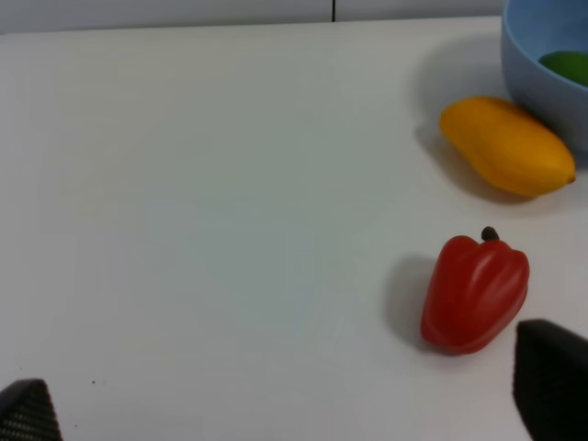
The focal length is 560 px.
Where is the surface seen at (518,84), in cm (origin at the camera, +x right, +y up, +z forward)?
(16.4, 10.5, 42.1)

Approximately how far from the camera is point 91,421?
310 mm

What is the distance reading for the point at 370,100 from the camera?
497mm

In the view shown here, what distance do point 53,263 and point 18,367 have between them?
76mm

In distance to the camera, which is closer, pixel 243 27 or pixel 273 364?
pixel 273 364

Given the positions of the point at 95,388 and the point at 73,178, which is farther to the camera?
the point at 73,178

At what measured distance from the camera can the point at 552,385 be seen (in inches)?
3.98

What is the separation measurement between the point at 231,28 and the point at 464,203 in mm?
311

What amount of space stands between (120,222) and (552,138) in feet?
1.033

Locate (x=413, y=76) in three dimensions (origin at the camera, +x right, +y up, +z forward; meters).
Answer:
(0.107, 0.137, 0.521)

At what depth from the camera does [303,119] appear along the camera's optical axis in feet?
1.572

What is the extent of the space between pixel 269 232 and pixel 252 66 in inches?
8.09

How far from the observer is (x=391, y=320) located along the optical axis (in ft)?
1.160

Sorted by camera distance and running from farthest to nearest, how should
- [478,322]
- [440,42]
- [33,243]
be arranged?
[440,42], [33,243], [478,322]

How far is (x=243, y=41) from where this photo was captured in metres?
0.558

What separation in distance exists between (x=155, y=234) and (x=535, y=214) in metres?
0.276

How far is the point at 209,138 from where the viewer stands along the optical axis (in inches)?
18.24

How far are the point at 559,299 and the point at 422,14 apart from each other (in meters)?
0.362

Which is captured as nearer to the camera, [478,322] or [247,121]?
[478,322]

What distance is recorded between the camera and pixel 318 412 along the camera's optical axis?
1.032ft

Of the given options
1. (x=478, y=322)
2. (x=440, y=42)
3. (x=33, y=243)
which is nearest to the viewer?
(x=478, y=322)

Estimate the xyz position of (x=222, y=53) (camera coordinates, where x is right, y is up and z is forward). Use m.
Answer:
(-0.074, 0.165, 0.544)

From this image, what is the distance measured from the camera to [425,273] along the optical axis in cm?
37.7
